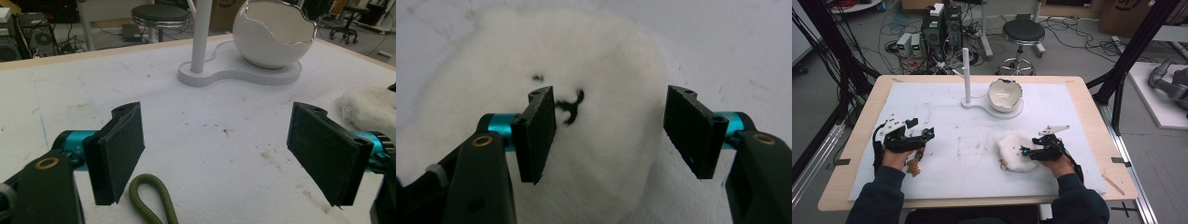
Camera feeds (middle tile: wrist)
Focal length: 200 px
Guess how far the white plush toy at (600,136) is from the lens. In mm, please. Approximately 107 mm.
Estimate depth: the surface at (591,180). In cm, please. About 9.7 cm from the camera.
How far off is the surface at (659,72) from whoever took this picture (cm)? It's roughly 12.5 cm from the lens.
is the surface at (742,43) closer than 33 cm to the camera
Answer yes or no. Yes
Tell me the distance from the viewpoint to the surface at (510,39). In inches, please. Maybe 6.5 in.
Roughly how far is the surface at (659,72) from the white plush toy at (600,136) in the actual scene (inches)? Approximately 2.2 in.
